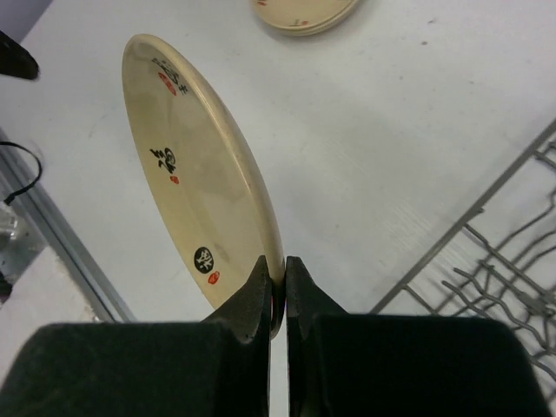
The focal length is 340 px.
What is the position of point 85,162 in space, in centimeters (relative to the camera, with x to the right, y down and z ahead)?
(-29.5, -7.2, 50.9)

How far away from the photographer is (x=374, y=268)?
364 mm

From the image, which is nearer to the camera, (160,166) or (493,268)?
(160,166)

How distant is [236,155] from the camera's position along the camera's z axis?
115 mm

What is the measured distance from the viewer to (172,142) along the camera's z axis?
20.1 cm

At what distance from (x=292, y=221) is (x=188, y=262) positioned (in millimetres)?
191

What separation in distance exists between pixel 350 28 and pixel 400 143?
0.161 meters

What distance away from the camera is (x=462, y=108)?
36.1cm

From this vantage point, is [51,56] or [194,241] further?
[51,56]

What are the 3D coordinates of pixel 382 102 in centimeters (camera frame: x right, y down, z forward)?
(11.4, -12.4, 38.8)

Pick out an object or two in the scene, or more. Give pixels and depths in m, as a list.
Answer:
- held plate [191,174]: 0.203 m

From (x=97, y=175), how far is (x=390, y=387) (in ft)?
1.804

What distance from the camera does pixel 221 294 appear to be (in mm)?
206

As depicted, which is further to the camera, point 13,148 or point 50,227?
point 13,148

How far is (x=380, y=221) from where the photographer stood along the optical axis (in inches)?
14.54

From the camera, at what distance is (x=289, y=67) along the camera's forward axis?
430mm

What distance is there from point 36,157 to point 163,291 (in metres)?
0.324

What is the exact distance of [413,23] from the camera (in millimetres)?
391
